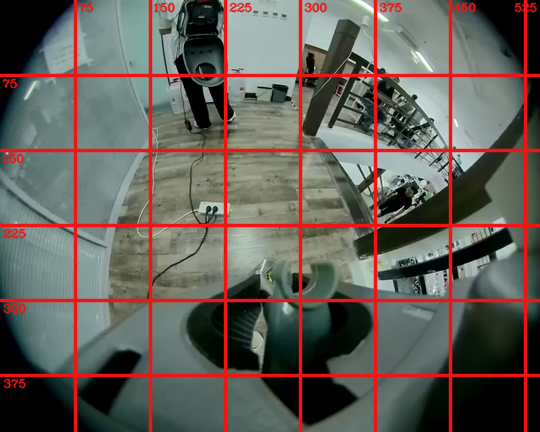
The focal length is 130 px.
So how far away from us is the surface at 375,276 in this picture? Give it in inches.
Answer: 26.6
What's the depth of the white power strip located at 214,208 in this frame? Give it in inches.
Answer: 31.2
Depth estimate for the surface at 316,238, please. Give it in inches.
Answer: 33.5
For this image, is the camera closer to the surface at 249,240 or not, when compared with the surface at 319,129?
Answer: Yes.
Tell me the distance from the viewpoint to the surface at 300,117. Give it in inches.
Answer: 67.4
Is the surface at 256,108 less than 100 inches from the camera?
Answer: Yes.
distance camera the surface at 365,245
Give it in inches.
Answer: 29.7
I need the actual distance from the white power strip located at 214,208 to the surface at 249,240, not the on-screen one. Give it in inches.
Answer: 12.1
